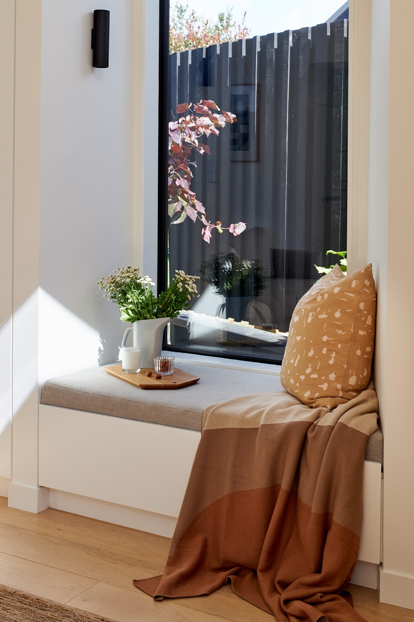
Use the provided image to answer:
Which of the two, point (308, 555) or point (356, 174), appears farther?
point (356, 174)

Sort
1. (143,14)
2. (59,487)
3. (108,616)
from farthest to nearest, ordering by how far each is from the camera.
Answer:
1. (143,14)
2. (59,487)
3. (108,616)

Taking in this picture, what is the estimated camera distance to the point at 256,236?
2621 mm

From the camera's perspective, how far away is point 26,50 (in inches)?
83.9

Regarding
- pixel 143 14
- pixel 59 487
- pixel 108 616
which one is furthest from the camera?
pixel 143 14

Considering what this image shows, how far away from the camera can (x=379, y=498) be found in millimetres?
1604

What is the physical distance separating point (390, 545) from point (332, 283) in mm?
923

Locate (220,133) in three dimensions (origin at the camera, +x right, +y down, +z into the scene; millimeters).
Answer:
(68, -871, 2672)

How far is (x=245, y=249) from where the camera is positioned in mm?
2654

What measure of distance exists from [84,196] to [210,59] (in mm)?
966

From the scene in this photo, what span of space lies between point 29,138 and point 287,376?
136 centimetres

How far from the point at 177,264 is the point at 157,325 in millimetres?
519

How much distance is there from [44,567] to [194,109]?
7.02ft

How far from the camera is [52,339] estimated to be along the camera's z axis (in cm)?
226

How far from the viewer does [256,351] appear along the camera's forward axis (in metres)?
2.66

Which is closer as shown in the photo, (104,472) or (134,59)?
(104,472)

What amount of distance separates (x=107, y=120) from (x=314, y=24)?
40.3 inches

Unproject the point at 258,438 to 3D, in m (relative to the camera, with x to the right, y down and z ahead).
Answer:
(0.16, 0.40, 1.72)

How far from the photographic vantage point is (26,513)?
218 centimetres

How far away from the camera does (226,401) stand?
1898 millimetres

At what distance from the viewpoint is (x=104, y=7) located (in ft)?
8.08

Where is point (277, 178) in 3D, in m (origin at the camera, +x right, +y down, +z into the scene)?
(0.33, -0.62, 2.56)

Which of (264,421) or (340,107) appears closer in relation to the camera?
(264,421)
